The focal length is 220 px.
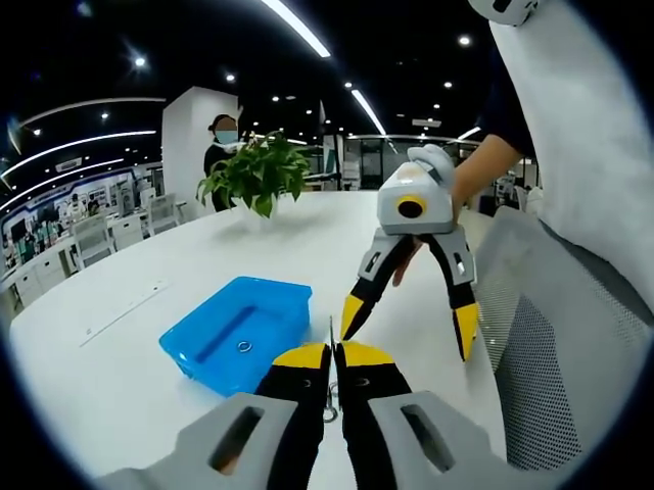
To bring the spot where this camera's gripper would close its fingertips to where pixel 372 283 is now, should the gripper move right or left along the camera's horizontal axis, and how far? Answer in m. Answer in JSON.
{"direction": "right", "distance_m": 0.038}

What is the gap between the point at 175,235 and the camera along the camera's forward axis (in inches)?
30.36

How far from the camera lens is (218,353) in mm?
213

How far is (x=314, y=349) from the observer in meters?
0.100

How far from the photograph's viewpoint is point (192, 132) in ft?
7.663

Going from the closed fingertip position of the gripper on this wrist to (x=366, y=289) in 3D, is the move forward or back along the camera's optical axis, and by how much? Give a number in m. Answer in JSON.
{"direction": "forward", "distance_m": 0.099}

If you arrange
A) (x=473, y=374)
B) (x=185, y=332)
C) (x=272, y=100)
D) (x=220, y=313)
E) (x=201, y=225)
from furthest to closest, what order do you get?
(x=272, y=100) > (x=201, y=225) > (x=220, y=313) > (x=185, y=332) > (x=473, y=374)

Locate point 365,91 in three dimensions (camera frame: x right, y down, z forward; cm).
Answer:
(68.7, -314.1, 352.9)

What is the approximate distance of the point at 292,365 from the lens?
0.082 metres

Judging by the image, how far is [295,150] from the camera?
0.683 metres

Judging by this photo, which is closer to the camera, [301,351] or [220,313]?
[301,351]

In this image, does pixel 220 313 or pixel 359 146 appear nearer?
pixel 220 313

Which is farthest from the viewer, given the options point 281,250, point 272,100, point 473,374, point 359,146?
point 359,146

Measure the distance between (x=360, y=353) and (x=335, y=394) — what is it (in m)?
0.120

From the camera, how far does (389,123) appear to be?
5002 mm

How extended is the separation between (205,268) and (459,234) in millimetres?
502

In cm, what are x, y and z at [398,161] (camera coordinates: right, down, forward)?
(177.5, -224.6, 526.6)

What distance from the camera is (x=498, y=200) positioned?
4.141 metres

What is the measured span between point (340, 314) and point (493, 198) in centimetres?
575.2

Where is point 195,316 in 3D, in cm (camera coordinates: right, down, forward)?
(-16.4, 8.6, 21.3)

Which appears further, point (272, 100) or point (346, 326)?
point (272, 100)

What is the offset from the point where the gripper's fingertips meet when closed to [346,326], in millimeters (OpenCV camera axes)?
(12, 22, 89)

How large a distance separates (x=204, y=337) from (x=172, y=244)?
0.612 metres

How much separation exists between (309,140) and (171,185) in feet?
12.561

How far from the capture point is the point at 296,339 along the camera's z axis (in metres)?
0.239

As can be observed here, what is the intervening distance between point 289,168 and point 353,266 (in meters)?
0.394

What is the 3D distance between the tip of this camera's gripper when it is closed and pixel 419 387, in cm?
12.9
